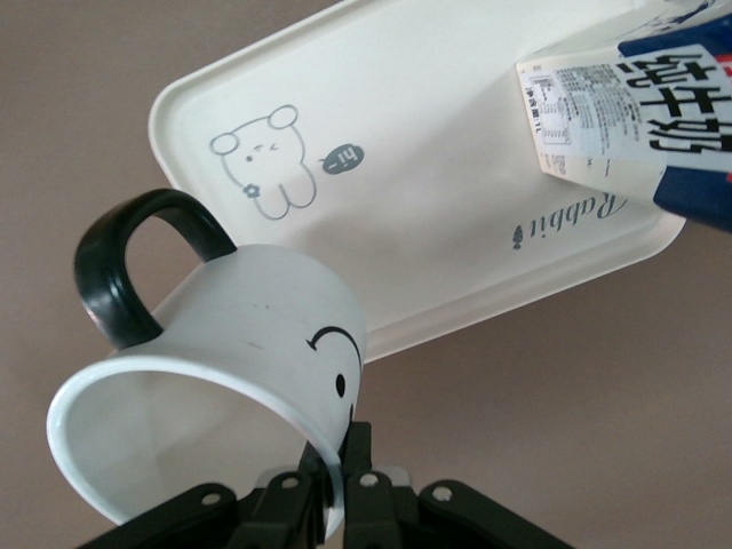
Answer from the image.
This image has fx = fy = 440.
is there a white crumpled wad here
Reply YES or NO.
NO
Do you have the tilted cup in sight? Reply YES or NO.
YES
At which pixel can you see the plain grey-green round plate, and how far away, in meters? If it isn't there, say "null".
null
